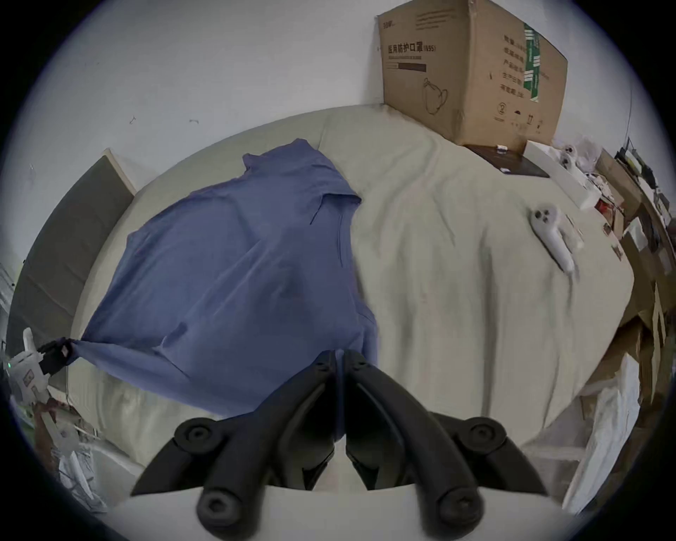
Question: In terms of depth, which comes first from the camera: the spot at <175, 293> or the spot at <192, 250>?
Answer: the spot at <175, 293>

Question: Based on this photo, what's the distance between the spot at <224, 211> and the spot at <295, 311>?
Answer: 24.9 centimetres

Question: What's the additional depth of the spot at <224, 211> compared with the spot at <295, 311>?
Answer: 11.9 centimetres

Question: i need the depth for the spot at <367, 319>
Answer: 18.7 centimetres

